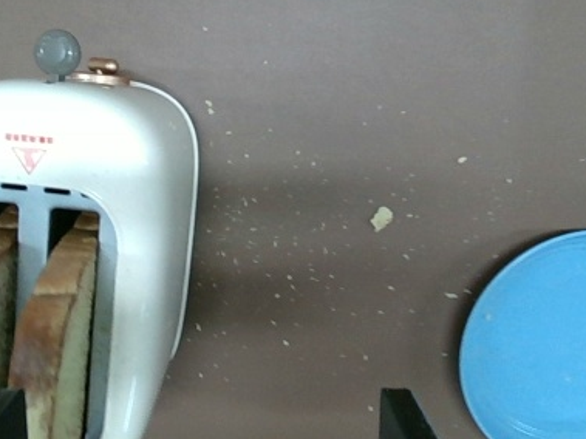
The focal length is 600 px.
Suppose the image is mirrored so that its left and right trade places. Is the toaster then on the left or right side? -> right
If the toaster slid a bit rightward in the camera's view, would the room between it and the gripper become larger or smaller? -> smaller
